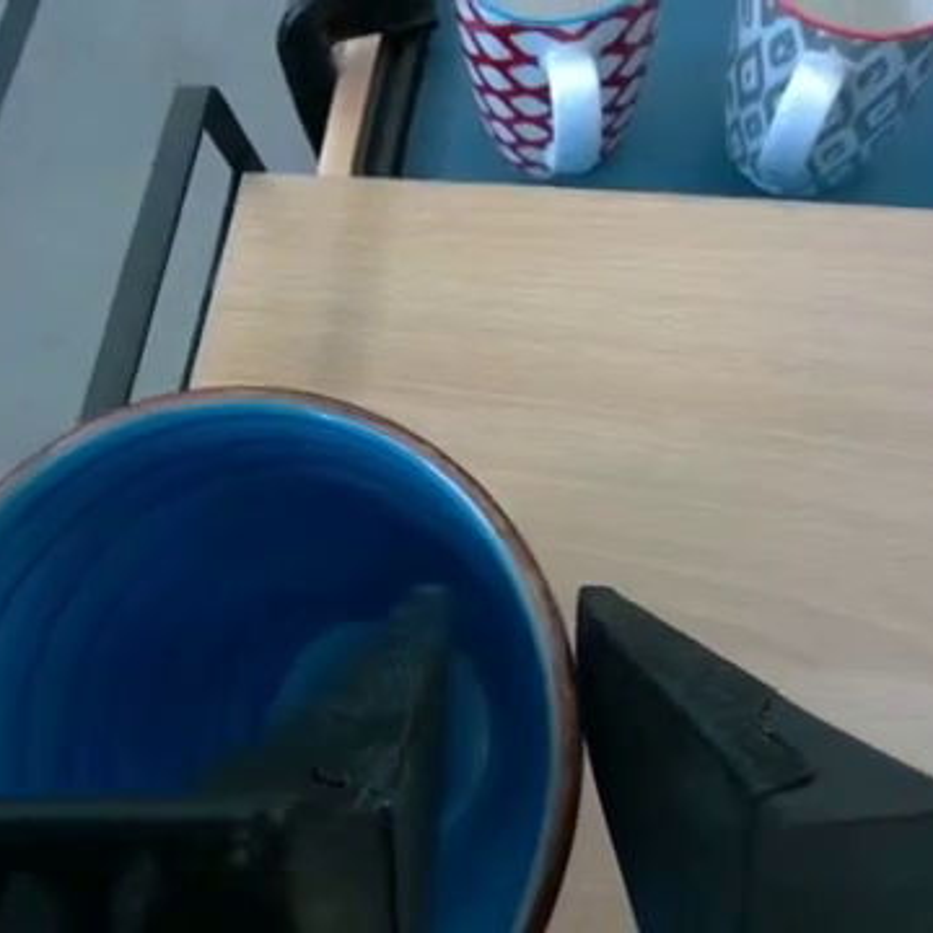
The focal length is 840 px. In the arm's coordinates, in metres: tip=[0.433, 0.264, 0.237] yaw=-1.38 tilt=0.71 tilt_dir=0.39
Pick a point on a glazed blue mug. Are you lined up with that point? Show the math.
Glazed blue mug: pixel (211, 636)
Where the gripper would land if lowered straight down: (514, 620)
Offset right in the picture ≈ -0.051 m
Offset up in the picture ≈ 0.002 m
Picture right, in the arm's axes = (cos(yaw), sin(yaw)) = (cos(-1.38), sin(-1.38)) = (0.190, -0.982)
Picture up, in the arm's axes = (-sin(yaw), cos(yaw)) = (0.982, 0.190)
Move = offset right × picture right + offset up × picture up = -0.051 × (0.190, -0.982) + 0.002 × (0.982, 0.190) = (-0.008, 0.050) m
Goal = tip + move = (0.433, 0.264) + (-0.008, 0.050) = (0.425, 0.314) m
Length of the move = √((-0.008)² + 0.050²) = 0.051 m
Lined up (within 0.02 m)? 0.051 ≥ 0.02, so no
